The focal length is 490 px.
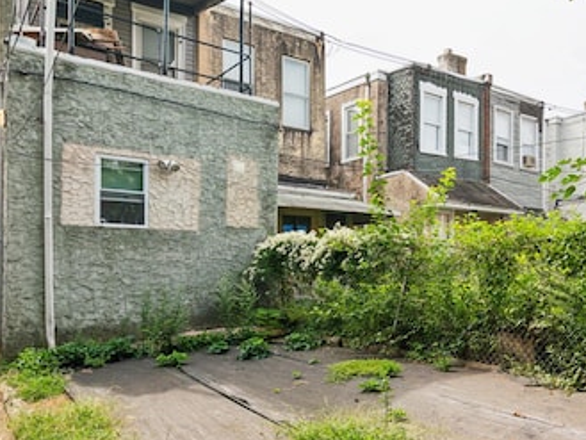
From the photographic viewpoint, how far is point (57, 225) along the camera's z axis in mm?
7856

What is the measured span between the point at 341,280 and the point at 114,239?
3716 millimetres

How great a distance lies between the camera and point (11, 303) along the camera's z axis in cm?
747

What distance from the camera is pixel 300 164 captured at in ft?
47.7

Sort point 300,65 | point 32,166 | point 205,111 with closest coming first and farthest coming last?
1. point 32,166
2. point 205,111
3. point 300,65

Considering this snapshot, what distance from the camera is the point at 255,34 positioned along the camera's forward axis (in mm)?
13962

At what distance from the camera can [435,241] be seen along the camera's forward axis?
6500 millimetres

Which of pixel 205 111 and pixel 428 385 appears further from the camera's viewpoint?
pixel 205 111

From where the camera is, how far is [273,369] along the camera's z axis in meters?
6.02

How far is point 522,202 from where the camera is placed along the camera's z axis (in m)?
16.8

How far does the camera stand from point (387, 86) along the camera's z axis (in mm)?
15555

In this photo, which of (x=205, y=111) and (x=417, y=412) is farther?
(x=205, y=111)

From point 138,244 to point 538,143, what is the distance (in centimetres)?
1518

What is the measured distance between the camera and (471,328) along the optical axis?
5934 millimetres

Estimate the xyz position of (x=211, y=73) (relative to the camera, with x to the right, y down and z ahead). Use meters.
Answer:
(-1.95, -3.61, 12.92)

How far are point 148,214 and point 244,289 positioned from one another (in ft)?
6.86

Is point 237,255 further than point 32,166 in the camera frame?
Yes

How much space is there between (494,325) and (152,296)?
18.3ft

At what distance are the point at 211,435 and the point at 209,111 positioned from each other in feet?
22.3

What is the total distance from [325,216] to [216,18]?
5838 millimetres

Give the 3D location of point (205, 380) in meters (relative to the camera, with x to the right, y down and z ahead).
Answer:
(-0.97, 1.85, 5.65)

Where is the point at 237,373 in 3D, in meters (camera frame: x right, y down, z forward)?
(-0.64, 1.86, 5.92)

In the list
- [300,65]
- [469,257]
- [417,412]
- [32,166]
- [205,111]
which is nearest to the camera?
[417,412]
